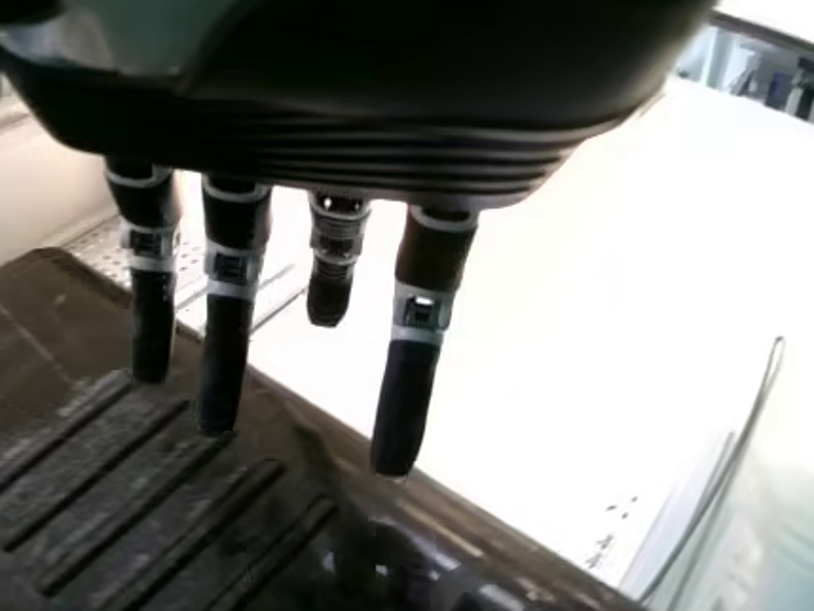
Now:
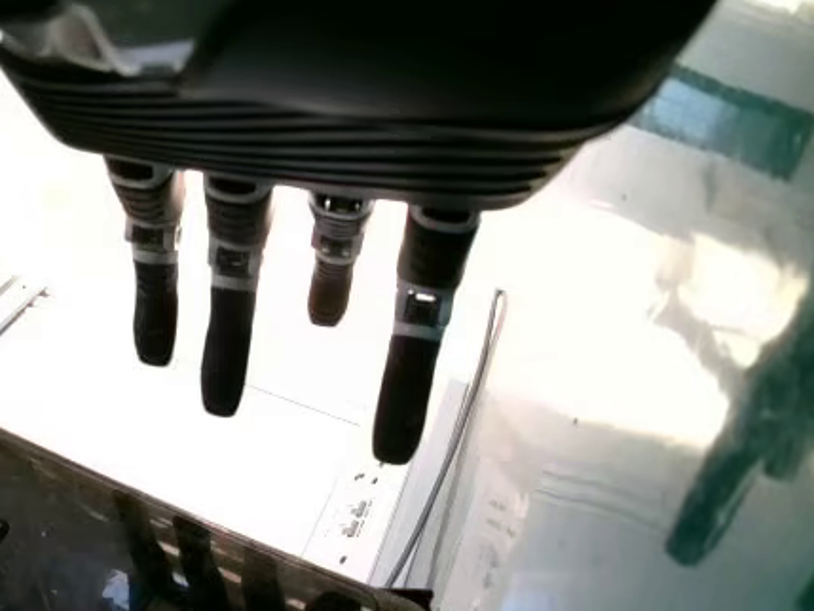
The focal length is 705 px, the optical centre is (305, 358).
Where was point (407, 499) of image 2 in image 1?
[654, 532]
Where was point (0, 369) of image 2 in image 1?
[282, 344]
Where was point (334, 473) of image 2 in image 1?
[587, 493]
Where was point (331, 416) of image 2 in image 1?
[592, 435]
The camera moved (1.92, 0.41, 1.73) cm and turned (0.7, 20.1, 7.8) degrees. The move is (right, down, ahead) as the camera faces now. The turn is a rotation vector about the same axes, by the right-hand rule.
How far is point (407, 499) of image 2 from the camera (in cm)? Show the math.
In image 1: (654, 532)
Lens distortion: too large to triangulate
Depth by eye ~ 58.5 cm
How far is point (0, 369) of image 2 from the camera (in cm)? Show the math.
In image 1: (282, 344)
Lens distortion: too large to triangulate
Depth by eye ~ 53.4 cm
